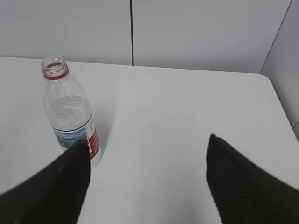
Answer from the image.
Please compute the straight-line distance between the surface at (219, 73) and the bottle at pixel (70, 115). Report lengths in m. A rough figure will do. 0.45 m
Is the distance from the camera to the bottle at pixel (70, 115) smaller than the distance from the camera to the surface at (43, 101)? yep
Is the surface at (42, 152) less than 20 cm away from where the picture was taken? nope
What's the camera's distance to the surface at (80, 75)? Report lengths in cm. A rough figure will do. 62 cm
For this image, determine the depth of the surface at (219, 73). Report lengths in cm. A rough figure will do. 64 cm
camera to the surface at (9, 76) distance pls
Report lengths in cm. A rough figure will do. 61 cm
